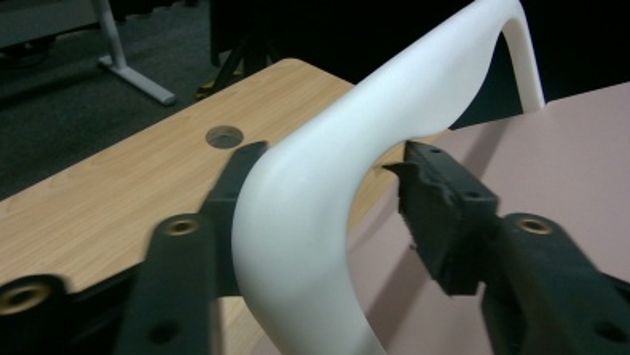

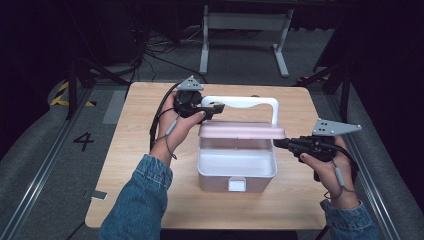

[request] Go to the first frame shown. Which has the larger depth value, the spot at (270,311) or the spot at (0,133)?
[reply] The spot at (0,133)
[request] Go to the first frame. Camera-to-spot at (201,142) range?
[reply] 44.7 centimeters
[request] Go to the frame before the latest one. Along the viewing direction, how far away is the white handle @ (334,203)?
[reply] 8.3 centimeters
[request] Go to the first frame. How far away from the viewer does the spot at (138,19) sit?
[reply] 208.6 centimeters
